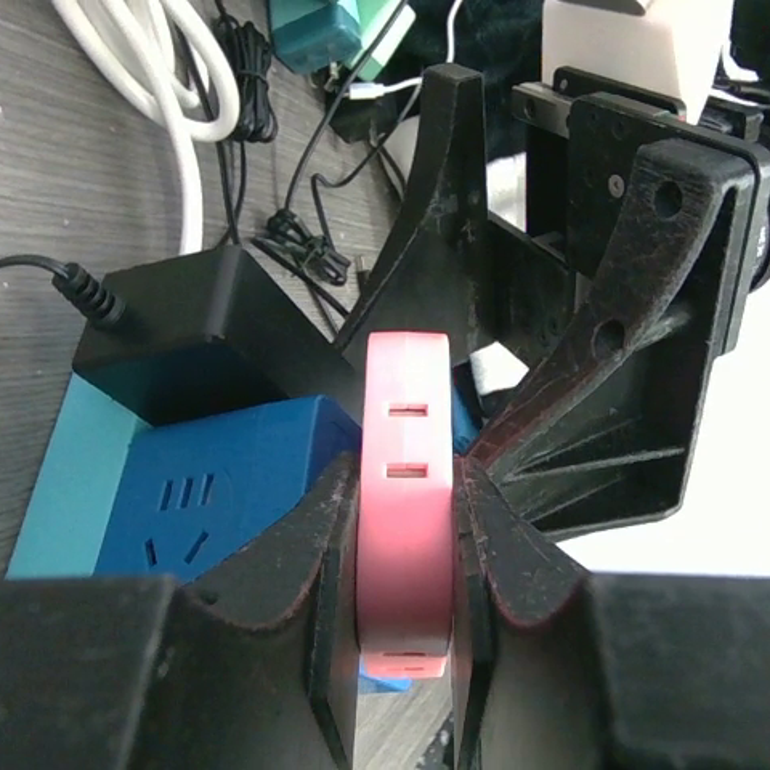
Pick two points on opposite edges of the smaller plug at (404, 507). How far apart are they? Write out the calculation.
Actual span ~ 6.5 cm
Opposite edges: (403, 677), (407, 331)
Apparent span = sqrt((407 - 403)**2 + (677 - 331)**2) = 346 px
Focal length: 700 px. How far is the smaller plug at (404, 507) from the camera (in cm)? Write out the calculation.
Depth = focal length * actual span / apparent span = 700 * 6.5 / 346 = 13.2 cm
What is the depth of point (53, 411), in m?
0.201
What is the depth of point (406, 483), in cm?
11.9
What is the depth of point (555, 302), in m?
0.218
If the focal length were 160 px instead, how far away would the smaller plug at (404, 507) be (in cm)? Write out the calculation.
Depth = focal length * actual span / apparent span = 160 * 6.5 / 346 = 3.0 cm
